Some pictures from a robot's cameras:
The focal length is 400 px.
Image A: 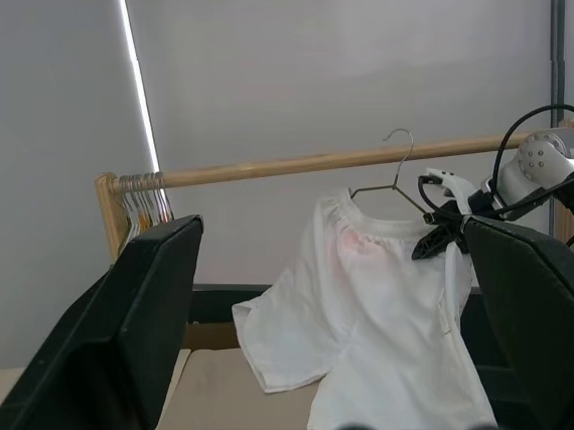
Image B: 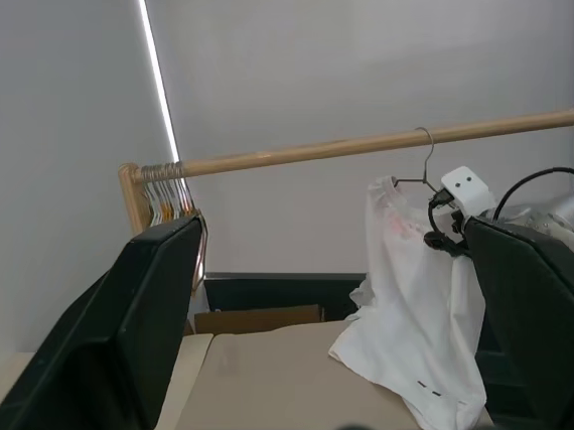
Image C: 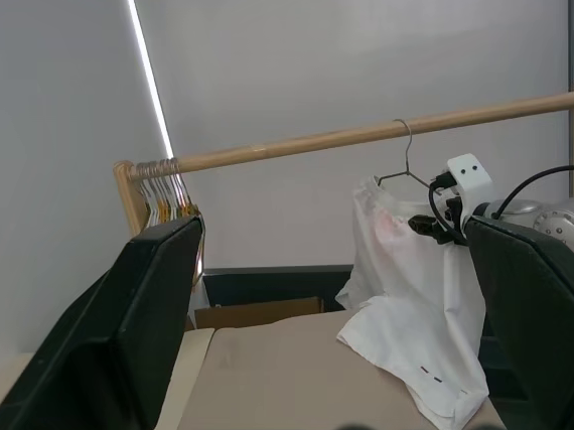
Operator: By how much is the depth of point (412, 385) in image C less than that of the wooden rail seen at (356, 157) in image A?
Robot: 22.4 cm
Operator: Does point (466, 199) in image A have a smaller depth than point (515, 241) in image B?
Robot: No
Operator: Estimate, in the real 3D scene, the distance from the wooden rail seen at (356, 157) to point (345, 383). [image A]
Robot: 39.7 cm
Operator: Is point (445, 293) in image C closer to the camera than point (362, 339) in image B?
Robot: Yes
